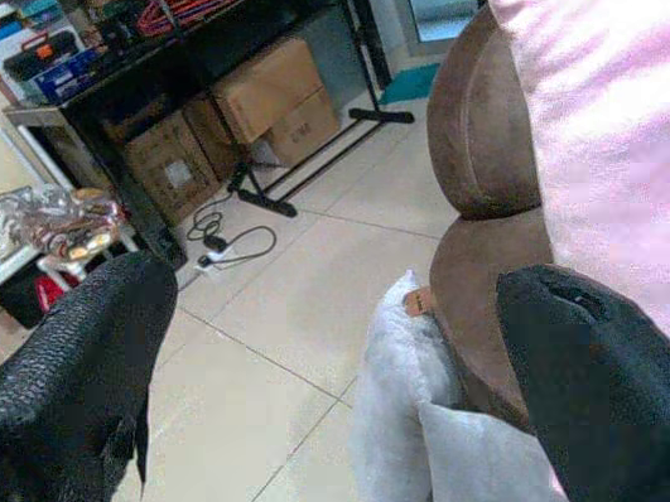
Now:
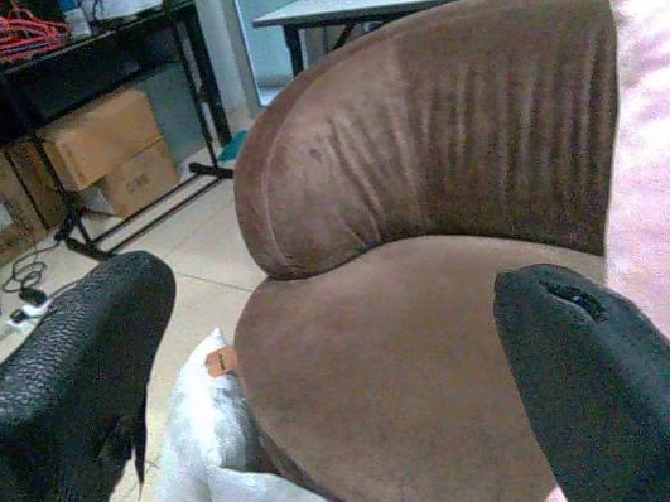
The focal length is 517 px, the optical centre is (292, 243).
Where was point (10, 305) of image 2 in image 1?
[196, 252]
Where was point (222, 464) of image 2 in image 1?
[433, 401]
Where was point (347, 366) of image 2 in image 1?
hidden
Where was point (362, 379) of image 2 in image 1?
hidden
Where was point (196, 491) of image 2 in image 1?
[402, 426]
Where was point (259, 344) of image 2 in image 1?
[461, 285]
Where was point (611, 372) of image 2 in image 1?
on the gripper
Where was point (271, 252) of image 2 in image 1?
[469, 191]
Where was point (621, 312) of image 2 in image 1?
on the gripper
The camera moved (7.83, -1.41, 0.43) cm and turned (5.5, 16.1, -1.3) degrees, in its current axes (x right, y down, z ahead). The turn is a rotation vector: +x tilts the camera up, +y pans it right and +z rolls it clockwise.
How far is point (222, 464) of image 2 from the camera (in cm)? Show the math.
Same point in image 1: (433, 401)
Lens distortion: small
Without the rotation = (433, 401) rotated by (-5.5, -16.1, 1.3) degrees = (282, 452)
Parallax in x = 282 - 222 = 60 px
Pixels from centre = 282 - 292 = -10 px
Depth = (focal length * move right - pixels from centre * move ahead) / parallax = (517 * 7.83 - (-10) * 0.43) / 60 = (4048.11 - (-4.3)) / 60 = 4052.41 / 60 = 67.5 cm
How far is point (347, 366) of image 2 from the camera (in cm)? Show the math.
Same point in image 1: hidden, so can't triangulate
Depth by eye: about 68.6 cm
